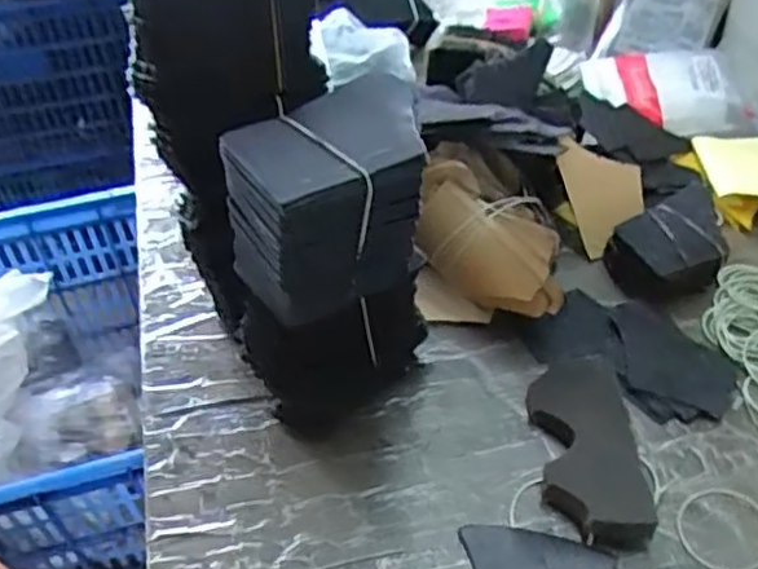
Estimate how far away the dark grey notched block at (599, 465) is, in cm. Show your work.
Endpoints: (562, 359), (619, 550)
True span ≈ 12.2 cm
Span in pixels = √((619 − 562)² + (550 − 359)²) = 199 px
Focal length ≈ 790 px
Depth = focal length × true span / span in pixels = 790 × 12.2 / 199 = 48.4 cm
